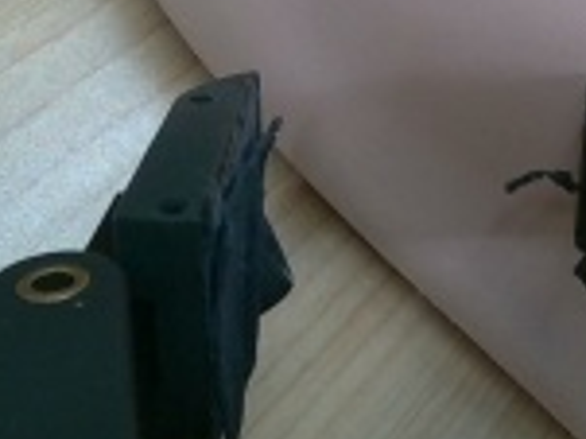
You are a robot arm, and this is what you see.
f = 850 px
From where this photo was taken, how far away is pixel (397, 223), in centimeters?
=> 14 centimeters.
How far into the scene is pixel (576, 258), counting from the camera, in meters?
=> 0.11 meters.
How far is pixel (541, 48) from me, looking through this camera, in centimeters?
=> 10 centimeters.
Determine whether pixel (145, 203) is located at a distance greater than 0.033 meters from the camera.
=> Yes.
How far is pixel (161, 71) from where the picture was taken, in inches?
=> 6 inches.
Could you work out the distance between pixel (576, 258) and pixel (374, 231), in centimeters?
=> 4 centimeters.
